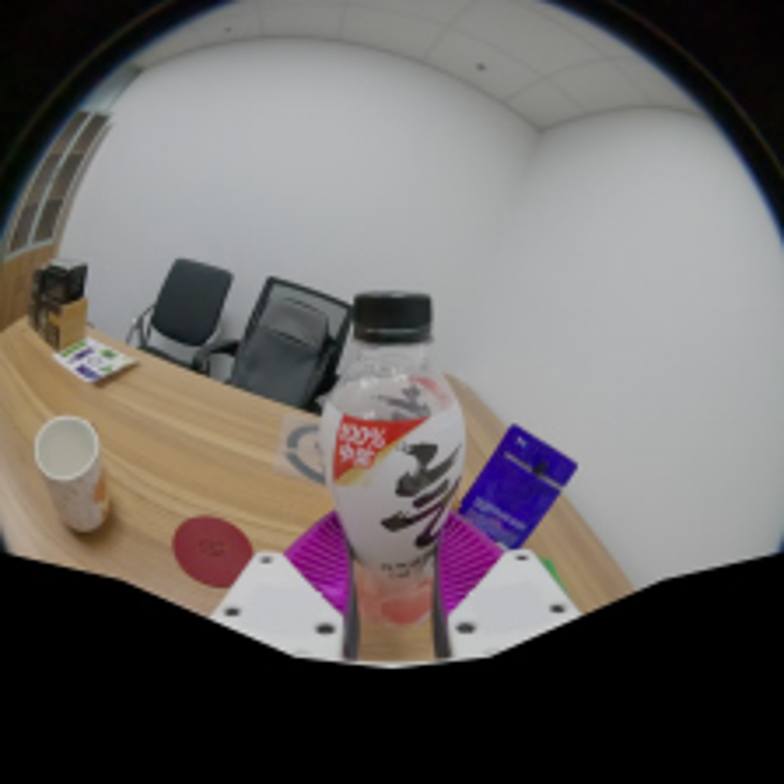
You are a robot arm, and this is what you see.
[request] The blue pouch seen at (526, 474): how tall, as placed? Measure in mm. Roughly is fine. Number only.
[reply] 179
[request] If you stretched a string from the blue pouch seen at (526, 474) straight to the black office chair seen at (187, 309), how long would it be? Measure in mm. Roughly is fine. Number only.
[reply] 1461
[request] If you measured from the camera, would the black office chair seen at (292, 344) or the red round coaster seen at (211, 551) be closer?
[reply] red round coaster
